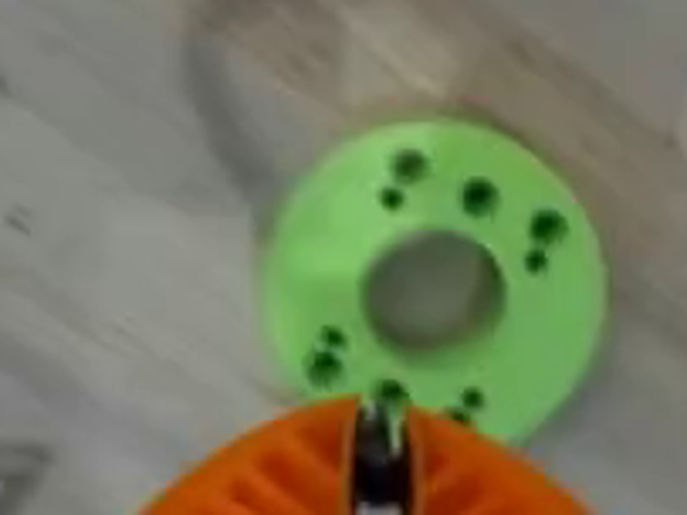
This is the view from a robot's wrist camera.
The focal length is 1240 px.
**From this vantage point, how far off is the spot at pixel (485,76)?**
I'd estimate 0.327m.

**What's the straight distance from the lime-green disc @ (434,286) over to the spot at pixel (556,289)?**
It's about 0.034m.

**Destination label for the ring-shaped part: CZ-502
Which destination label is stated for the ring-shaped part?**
CZ-502

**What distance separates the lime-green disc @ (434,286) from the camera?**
Somewhere near 0.334m.

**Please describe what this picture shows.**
A bright green ring with a large central hole and several smaller holes lies on a greyish, wood-patterned surface, with an orange gripper at the bottom edge.

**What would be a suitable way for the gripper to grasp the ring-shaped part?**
Pinch its rim, using the central hole.

